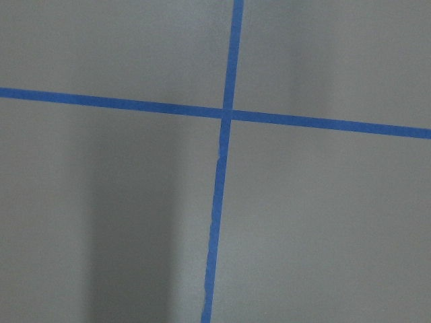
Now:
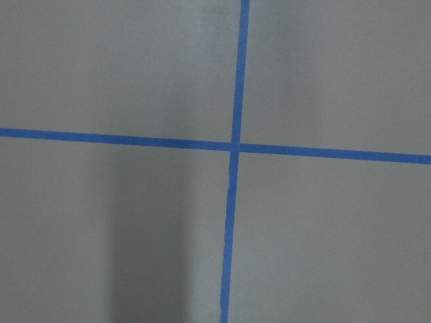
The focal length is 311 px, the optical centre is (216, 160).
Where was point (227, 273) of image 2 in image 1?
[213, 253]
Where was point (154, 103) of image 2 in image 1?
[136, 60]
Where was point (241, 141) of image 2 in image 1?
[234, 108]
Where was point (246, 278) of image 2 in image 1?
[234, 259]
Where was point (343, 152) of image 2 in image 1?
[348, 123]
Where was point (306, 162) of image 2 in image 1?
[306, 134]
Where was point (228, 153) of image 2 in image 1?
[219, 120]
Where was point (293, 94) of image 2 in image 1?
[295, 55]
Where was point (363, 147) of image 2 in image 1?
[371, 119]
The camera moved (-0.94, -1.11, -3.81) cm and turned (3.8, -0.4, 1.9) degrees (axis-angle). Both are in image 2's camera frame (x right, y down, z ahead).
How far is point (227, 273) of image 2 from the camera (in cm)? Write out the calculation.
Match in image 1: (213, 253)
Lens distortion: small
With the camera's turn undone = (213, 253) rotated by (-3.8, 0.4, -1.9) degrees = (219, 276)
Parallax in x = 219 - 227 = -8 px, too small to triangulate
Depth ~ 35.0 cm
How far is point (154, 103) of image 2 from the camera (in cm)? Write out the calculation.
Match in image 1: (136, 60)
Lens distortion: small
With the camera's turn undone = (136, 60) rotated by (-3.8, 0.4, -1.9) degrees = (137, 85)
Parallax in y = 85 - 103 = -18 px
Pixels from centre = 85 - 160 = -75 px
Depth = (focal length * move down - pixels from centre * move ahead) / parallax = (311 * (-1.11) - (-75) * (-3.81)) / (-18) = (-345.21 - 285.75) / (-18) = -630.96 / (-18) = 35.1 cm
